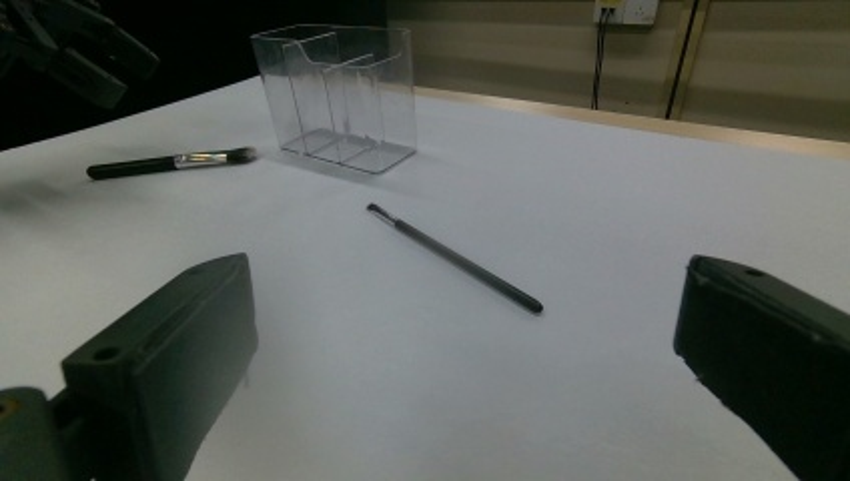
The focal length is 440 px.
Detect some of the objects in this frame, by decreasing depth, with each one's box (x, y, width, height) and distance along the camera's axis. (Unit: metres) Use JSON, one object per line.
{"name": "black makeup brush", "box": [86, 146, 171, 34], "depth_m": 0.384}
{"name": "clear plastic organizer", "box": [251, 24, 166, 148], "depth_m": 0.330}
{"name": "black makeup brush", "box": [367, 204, 176, 111], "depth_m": 0.277}

